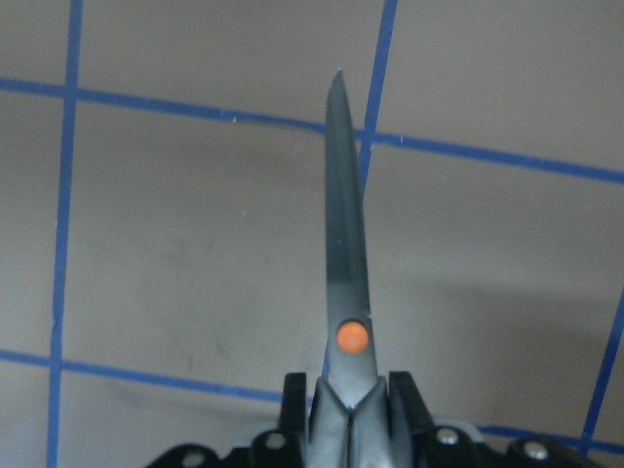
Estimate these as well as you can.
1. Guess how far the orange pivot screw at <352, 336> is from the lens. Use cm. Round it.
Roughly 15 centimetres from the viewpoint.
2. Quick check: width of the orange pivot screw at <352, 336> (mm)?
Just about 10 millimetres.
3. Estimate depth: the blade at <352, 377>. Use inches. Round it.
Its depth is about 6 inches.
